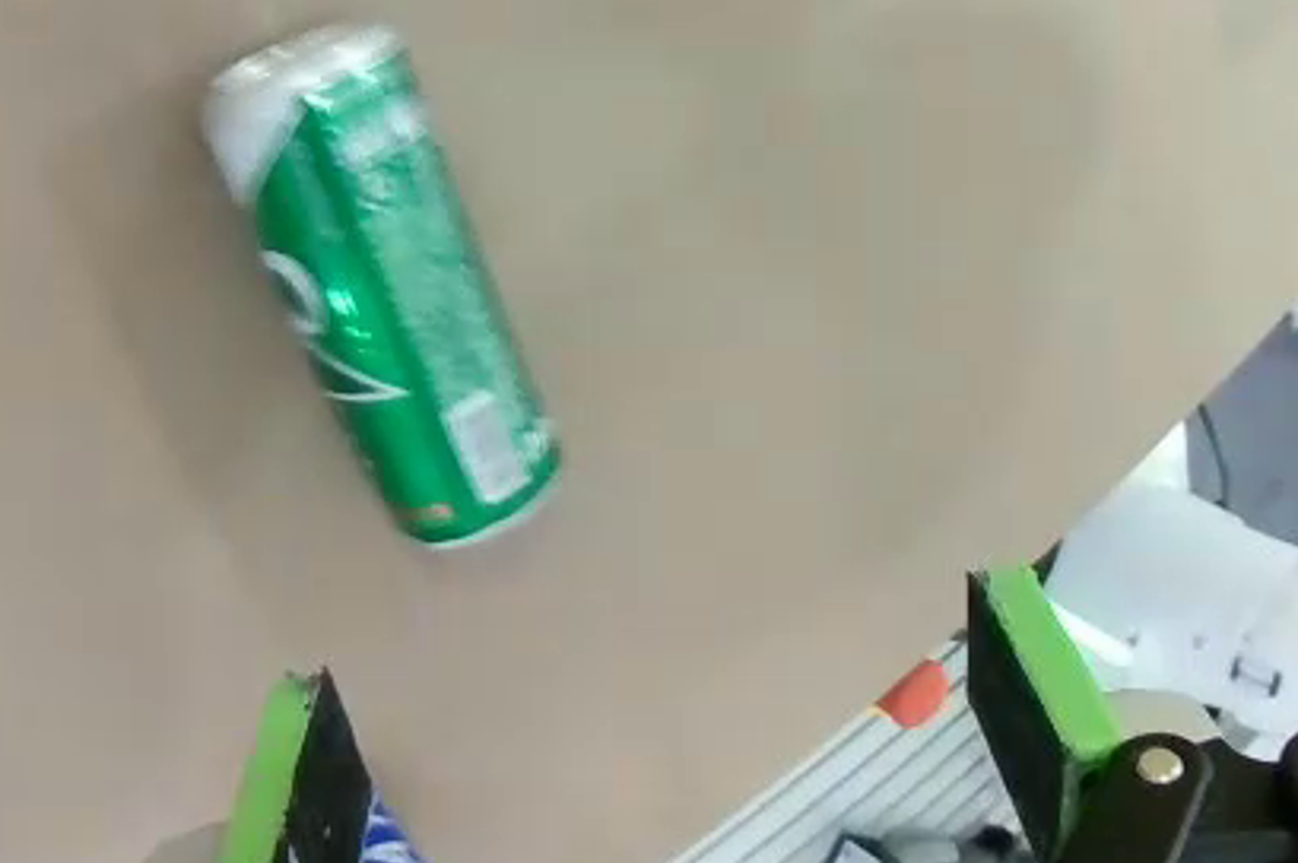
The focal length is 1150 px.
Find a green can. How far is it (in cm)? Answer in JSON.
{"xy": [318, 134], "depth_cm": 25.9}
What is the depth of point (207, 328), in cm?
30.0
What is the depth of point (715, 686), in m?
0.422
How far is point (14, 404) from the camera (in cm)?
27.4
